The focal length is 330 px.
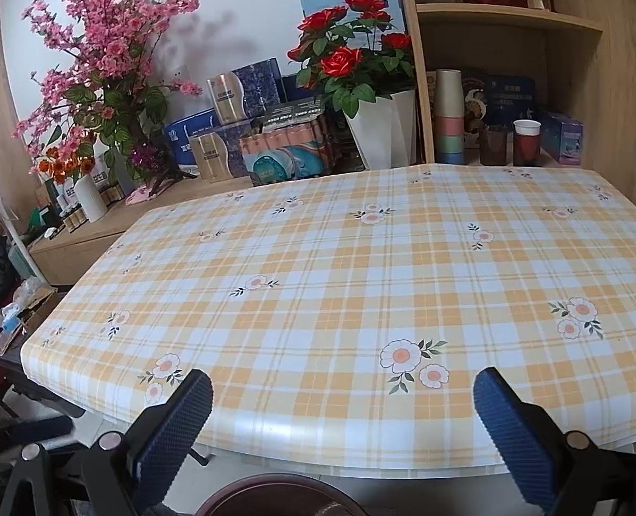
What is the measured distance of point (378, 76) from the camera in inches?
22.90

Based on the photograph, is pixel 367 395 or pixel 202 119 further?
pixel 202 119

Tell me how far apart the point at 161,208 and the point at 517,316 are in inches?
34.70

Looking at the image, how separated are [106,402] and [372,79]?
28.16 inches

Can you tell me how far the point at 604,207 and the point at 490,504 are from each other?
0.628m

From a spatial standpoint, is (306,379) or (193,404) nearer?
(193,404)

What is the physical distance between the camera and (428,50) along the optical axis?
0.770m

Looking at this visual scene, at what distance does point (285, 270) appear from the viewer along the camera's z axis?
0.449 meters

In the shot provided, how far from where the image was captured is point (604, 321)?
24.4 cm

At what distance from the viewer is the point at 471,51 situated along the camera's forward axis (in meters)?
0.730

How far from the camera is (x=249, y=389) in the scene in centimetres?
29.7

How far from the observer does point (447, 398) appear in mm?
241

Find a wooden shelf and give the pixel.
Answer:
[509,22]

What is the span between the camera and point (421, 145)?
0.709m

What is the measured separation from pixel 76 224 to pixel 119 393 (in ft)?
4.114

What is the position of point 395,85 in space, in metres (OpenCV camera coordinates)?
(0.156, -0.370, 0.614)

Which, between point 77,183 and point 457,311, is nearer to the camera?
point 457,311

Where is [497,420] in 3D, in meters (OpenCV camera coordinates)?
(0.057, 0.052, 0.084)
